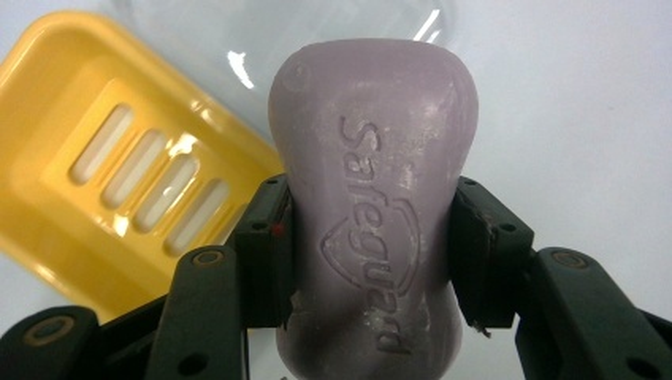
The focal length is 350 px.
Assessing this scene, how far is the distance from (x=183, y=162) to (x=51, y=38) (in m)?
0.061

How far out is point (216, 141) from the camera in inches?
5.75

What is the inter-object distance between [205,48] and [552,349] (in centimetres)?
16.4

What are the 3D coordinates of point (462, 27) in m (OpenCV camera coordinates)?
(0.057, -0.074, 0.156)

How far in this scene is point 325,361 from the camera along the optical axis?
0.075m

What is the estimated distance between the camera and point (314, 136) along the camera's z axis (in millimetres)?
67

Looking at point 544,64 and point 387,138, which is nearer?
point 387,138

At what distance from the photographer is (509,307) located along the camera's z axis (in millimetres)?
72

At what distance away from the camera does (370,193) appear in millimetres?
68

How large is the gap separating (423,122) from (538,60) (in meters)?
0.129

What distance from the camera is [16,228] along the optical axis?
13.2 centimetres

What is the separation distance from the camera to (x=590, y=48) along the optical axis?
0.157 meters

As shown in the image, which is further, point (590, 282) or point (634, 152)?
point (634, 152)

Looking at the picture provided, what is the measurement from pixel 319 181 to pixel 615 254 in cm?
17.5

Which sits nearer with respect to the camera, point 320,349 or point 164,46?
point 320,349

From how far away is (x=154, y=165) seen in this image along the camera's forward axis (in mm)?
152

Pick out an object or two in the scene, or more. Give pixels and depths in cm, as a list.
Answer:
- lilac soap bar [373,197]: 6.8 cm
- yellow soap dish [102,159]: 15.0 cm

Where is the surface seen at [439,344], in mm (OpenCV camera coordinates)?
(23, 34, 76)
